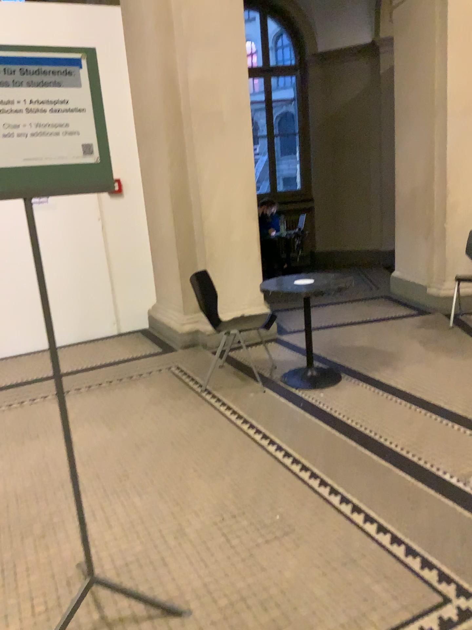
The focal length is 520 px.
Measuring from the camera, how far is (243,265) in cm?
475

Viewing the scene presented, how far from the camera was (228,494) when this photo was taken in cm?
242

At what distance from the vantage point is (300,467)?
102 inches

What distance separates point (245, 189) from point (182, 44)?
4.18 feet

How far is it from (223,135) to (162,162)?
0.58 meters

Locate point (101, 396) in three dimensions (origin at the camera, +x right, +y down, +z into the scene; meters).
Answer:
(-0.95, 0.62, 3.70)

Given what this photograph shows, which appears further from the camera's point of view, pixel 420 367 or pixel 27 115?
pixel 420 367

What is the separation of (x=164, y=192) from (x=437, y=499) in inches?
132

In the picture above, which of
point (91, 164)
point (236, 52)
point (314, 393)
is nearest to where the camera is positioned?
point (91, 164)

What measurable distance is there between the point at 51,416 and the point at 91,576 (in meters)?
1.71

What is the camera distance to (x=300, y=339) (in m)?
4.58

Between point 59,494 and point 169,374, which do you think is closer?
point 59,494

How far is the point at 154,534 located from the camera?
85.6 inches

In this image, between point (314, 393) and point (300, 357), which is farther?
point (300, 357)

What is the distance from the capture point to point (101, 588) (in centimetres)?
190

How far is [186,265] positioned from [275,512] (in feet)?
9.48

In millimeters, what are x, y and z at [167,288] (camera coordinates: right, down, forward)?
(-640, -190, 4934)

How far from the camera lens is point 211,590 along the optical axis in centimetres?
185

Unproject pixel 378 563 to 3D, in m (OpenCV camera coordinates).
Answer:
(0.53, 0.93, 1.91)

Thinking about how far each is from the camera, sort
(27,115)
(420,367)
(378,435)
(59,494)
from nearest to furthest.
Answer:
(27,115), (59,494), (378,435), (420,367)

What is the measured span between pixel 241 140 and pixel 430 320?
7.73ft

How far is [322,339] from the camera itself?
4.53 m

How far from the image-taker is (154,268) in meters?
4.97
